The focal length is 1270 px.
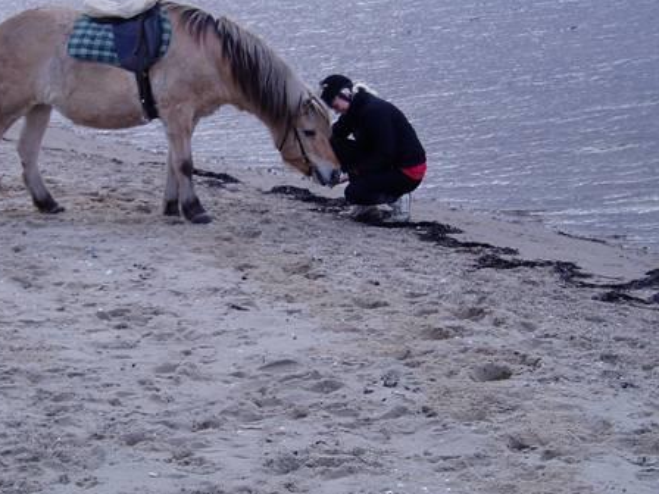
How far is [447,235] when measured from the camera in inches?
413

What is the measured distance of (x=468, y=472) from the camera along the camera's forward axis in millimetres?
5280

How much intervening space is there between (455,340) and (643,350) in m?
0.99

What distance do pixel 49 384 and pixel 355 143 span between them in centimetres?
458

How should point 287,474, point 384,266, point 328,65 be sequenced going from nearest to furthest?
point 287,474
point 384,266
point 328,65

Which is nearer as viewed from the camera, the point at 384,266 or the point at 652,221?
the point at 384,266

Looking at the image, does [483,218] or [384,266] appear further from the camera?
[483,218]

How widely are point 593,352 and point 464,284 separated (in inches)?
65.9

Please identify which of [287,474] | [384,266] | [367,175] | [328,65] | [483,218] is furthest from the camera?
[328,65]

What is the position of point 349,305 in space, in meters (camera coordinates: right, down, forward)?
(0.12, 0.35, 7.67)

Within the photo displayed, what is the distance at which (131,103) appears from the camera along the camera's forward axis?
9648 mm

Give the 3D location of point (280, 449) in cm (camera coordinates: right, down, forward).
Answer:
(-21, 87, 550)

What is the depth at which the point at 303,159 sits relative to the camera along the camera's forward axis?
996cm

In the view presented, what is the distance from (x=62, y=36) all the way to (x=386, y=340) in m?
4.12

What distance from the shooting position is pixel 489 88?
19989mm

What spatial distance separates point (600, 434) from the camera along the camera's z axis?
5656mm

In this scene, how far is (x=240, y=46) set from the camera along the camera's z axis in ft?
31.5

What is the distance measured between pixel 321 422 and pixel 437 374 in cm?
86

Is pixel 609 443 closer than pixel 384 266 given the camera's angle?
Yes

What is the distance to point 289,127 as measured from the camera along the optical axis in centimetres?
983

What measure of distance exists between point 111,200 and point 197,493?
6160mm

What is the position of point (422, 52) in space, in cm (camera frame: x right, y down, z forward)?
(179, -375, 2461)

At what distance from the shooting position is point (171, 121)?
9688 mm
